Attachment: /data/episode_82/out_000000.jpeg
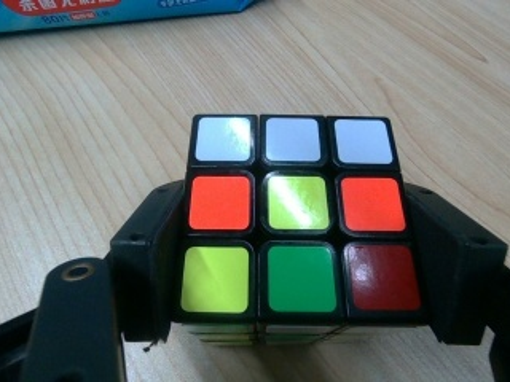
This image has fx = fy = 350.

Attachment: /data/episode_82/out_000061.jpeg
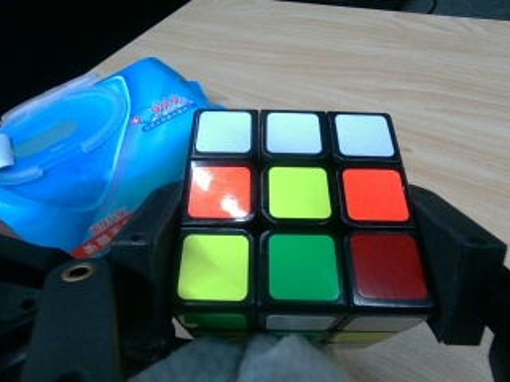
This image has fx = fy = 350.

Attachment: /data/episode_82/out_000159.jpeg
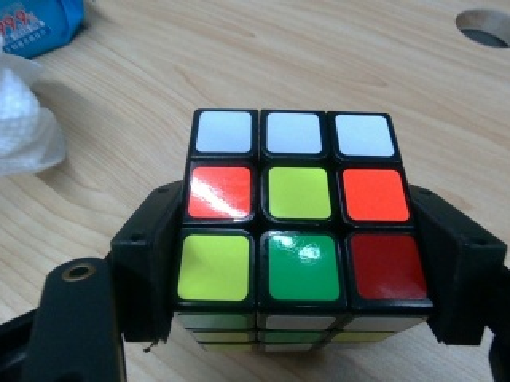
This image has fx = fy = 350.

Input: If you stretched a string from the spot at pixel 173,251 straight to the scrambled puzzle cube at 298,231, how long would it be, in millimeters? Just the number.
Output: 26
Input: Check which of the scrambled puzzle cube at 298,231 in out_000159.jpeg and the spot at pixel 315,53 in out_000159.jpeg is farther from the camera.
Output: spot at pixel 315,53 in out_000159.jpeg
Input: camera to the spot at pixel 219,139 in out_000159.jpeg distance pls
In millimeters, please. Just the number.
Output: 81
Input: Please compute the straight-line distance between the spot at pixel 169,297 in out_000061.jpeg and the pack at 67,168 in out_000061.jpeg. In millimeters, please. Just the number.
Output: 181
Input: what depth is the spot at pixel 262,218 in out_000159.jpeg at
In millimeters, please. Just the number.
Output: 72
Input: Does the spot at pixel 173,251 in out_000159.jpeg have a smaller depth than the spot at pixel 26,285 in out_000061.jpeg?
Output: yep
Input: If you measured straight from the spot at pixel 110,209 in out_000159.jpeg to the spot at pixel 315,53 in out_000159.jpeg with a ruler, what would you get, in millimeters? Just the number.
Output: 165
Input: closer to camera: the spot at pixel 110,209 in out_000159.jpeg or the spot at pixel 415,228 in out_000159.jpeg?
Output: spot at pixel 415,228 in out_000159.jpeg
